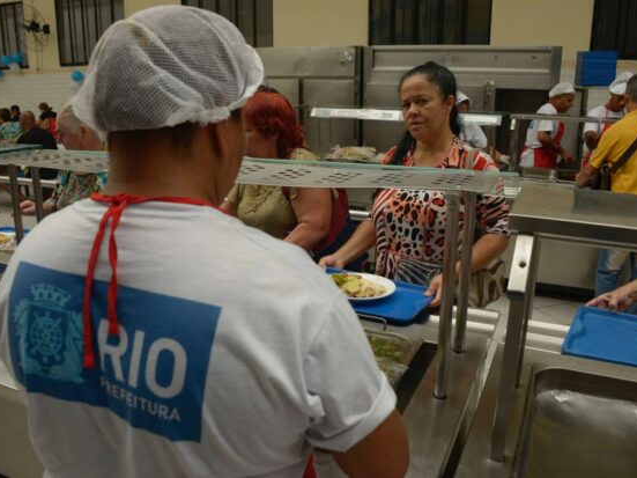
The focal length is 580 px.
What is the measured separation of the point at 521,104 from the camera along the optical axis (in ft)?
15.6

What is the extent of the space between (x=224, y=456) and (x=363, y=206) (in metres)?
3.38

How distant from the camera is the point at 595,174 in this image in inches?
130

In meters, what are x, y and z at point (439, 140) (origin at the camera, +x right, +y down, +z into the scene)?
(0.39, -0.32, 1.84)

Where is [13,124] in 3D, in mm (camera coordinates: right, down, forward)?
(-3922, -1471, 7455)

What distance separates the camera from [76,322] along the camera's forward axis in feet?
2.05

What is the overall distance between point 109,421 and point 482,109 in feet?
14.4

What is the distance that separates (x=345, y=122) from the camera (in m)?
4.89

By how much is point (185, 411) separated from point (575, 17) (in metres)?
5.90

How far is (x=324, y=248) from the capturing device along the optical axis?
2101 mm

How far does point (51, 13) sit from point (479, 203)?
8875mm

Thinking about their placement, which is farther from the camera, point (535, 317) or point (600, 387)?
point (535, 317)

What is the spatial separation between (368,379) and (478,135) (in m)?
3.51

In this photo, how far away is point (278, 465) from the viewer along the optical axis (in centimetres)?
65

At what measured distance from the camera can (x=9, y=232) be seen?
2.61 metres

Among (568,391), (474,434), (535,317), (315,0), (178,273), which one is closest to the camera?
(178,273)

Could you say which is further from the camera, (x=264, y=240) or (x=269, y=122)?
(x=269, y=122)

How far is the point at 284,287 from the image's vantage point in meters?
0.57

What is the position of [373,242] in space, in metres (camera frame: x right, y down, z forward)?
(0.19, 0.01, 1.93)

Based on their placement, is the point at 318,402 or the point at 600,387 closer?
the point at 318,402

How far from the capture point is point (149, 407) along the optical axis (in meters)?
0.60

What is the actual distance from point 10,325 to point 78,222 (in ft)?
0.55

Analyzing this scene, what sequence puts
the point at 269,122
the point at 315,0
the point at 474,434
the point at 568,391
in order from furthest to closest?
the point at 315,0
the point at 269,122
the point at 568,391
the point at 474,434
